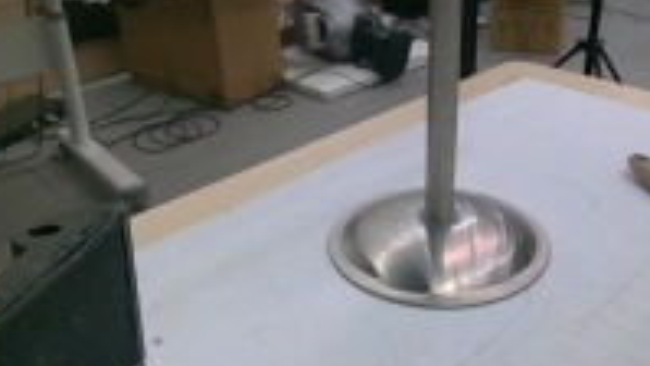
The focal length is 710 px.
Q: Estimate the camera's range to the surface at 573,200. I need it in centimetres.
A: About 53 centimeters from the camera.
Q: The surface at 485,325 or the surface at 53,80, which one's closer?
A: The surface at 485,325.
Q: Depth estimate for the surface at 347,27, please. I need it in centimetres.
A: It's 258 centimeters away.
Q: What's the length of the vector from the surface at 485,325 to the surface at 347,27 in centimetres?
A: About 227 centimeters.
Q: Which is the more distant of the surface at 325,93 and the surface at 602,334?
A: My answer is the surface at 325,93.
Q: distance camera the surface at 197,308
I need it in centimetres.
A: Looks like 43 centimeters.
